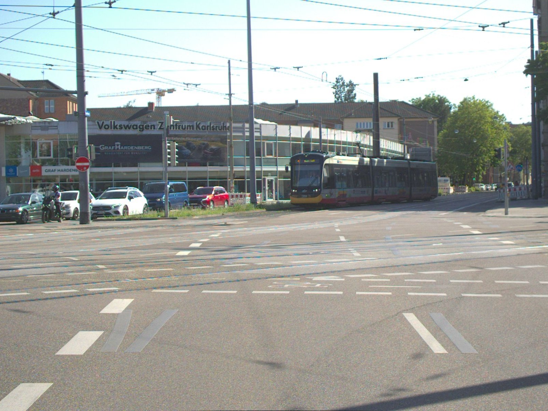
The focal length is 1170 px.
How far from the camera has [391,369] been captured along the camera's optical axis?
9941mm

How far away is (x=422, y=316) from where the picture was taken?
1374 cm

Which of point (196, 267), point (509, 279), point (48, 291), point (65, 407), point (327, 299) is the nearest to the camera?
point (65, 407)

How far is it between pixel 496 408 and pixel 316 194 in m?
62.3

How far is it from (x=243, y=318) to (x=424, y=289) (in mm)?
4106

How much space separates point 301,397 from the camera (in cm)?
879

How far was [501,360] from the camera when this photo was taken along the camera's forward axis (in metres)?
10.6

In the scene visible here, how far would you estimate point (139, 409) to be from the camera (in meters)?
8.42

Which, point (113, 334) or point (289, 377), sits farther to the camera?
point (113, 334)

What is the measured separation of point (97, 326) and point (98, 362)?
2231mm

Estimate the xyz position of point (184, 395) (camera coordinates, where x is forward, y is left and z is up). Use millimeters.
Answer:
(8829, 677, -1418)

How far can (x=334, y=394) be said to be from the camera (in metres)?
8.90

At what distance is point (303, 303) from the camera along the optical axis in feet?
49.1

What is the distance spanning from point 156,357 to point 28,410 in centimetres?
241

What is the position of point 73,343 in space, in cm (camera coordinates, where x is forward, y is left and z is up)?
(1145, 196, -133)

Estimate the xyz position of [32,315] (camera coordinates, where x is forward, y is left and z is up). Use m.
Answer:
(13.55, 2.79, -1.27)

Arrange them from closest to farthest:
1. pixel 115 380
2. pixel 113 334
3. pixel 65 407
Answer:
pixel 65 407 < pixel 115 380 < pixel 113 334

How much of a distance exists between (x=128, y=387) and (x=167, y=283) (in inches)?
330

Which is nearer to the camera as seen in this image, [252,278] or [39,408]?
[39,408]

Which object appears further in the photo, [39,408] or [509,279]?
[509,279]

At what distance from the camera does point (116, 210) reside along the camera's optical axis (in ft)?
183

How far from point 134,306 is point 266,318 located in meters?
2.02

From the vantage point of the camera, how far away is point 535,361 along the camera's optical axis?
1052 centimetres
